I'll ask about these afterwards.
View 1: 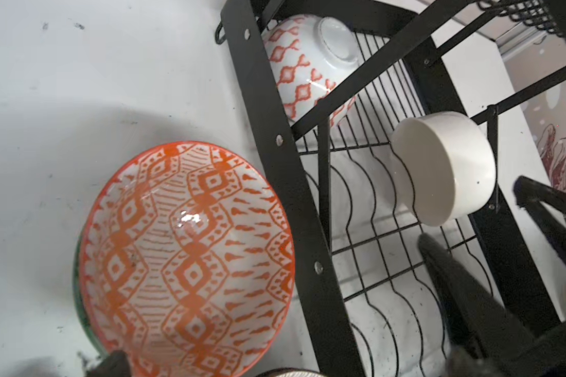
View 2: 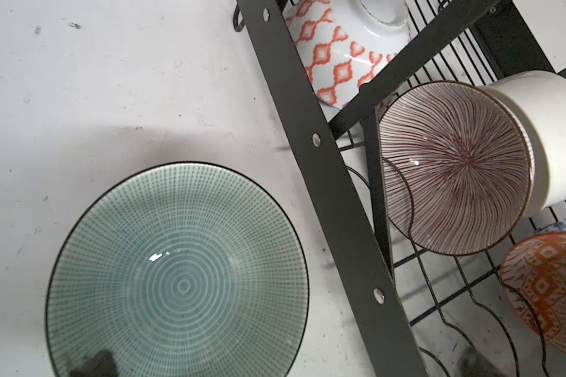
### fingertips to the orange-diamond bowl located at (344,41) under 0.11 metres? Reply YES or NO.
NO

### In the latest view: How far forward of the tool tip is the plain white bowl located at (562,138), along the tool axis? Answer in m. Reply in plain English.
Close to 0.158 metres.

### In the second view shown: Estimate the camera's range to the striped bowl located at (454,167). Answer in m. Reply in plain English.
About 0.275 metres from the camera.

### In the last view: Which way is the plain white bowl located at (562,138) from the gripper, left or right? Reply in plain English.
right

